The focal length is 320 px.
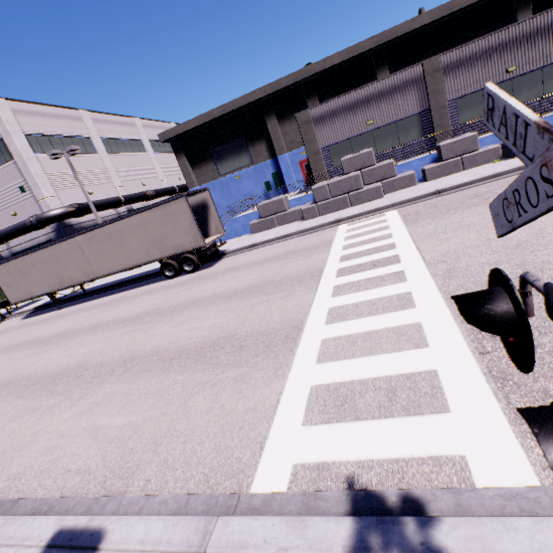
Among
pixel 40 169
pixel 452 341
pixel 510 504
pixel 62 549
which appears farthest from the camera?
pixel 40 169

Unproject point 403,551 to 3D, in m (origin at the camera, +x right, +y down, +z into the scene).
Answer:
(0.96, 2.07, 2.35)

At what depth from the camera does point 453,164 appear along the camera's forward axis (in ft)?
59.3

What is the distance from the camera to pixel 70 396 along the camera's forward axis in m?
7.88

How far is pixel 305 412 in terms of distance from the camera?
14.9ft

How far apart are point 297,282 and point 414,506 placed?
770 cm

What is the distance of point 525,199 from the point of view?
0.97 metres

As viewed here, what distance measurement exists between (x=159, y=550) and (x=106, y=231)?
17.8 metres

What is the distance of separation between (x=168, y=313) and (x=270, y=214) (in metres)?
11.9

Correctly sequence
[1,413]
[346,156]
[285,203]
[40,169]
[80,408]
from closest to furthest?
[80,408] → [1,413] → [346,156] → [285,203] → [40,169]

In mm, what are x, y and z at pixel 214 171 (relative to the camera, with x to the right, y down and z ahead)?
(-6173, -10631, 33075)

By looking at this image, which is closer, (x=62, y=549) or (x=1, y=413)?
(x=62, y=549)

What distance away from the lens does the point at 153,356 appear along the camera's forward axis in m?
8.49

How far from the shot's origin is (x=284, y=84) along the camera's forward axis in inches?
1095

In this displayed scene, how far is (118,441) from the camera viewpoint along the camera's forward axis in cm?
546

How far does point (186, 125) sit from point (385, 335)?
31.5 m

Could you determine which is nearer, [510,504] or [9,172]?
[510,504]

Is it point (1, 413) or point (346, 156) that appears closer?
point (1, 413)

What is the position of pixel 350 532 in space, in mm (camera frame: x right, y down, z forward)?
(618, 2120, 2604)

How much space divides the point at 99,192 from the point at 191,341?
1143 inches

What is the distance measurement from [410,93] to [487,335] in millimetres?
19903

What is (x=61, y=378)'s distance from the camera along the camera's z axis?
30.4 ft

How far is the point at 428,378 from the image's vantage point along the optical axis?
4.32m
